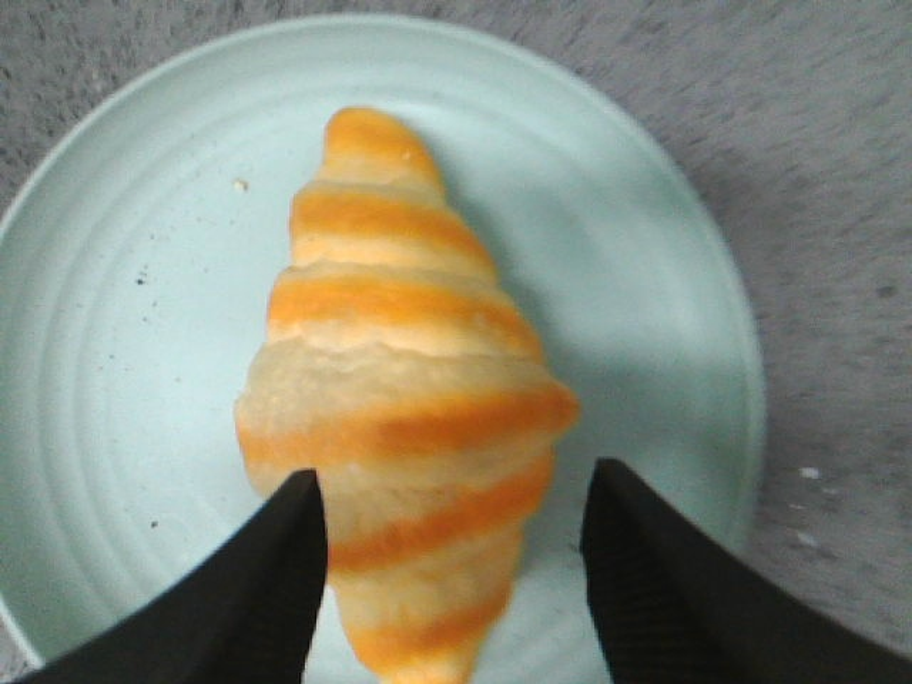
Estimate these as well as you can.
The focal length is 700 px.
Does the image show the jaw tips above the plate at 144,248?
no

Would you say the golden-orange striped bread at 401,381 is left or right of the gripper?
left

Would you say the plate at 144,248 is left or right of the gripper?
left

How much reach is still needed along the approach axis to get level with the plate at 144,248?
10.6 cm

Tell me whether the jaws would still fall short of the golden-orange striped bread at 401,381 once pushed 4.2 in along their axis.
no

